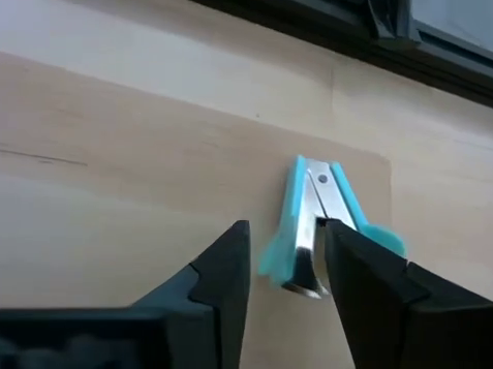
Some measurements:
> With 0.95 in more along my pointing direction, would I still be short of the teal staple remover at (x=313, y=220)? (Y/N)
N
